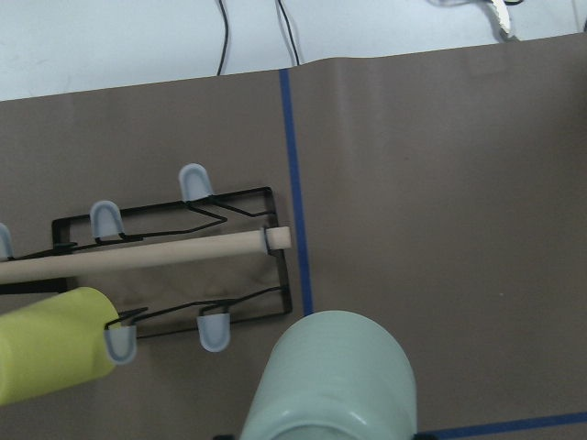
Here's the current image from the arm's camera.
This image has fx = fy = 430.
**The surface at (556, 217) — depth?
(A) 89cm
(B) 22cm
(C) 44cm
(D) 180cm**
C

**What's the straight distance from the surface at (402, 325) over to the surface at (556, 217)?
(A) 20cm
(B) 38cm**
A

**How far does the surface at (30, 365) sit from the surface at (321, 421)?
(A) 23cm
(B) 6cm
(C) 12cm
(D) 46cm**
A

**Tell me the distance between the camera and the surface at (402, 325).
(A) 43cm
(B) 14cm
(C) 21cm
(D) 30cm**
A

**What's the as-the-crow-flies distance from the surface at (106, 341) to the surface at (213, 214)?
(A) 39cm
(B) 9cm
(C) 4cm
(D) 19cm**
D

